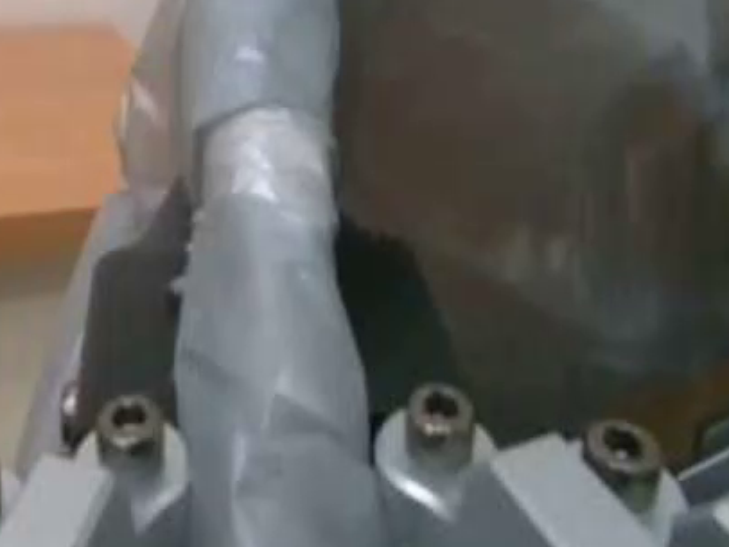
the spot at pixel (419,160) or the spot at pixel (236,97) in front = spot at pixel (236,97)
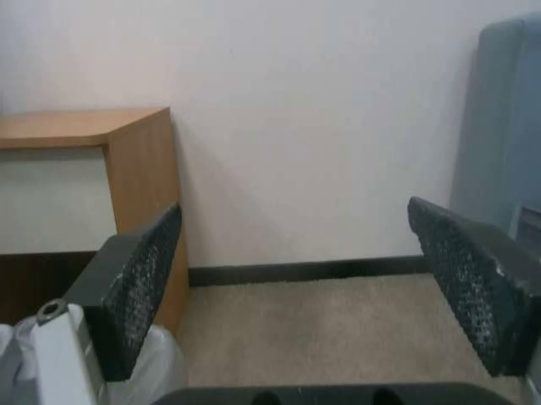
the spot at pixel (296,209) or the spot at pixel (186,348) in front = spot at pixel (186,348)
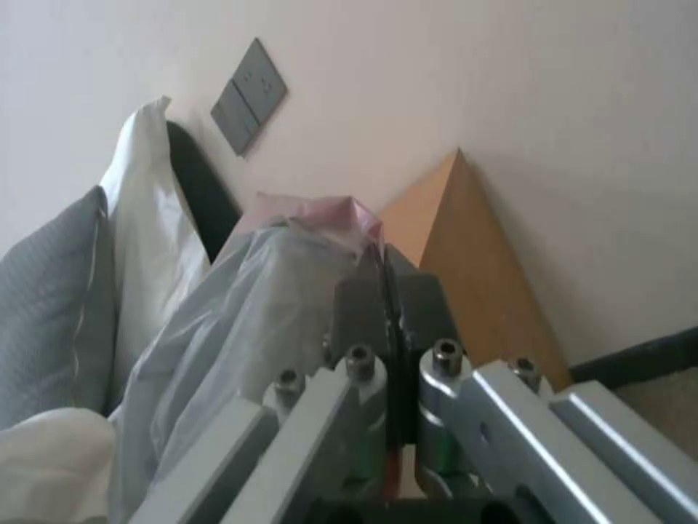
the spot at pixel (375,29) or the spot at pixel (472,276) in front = spot at pixel (472,276)
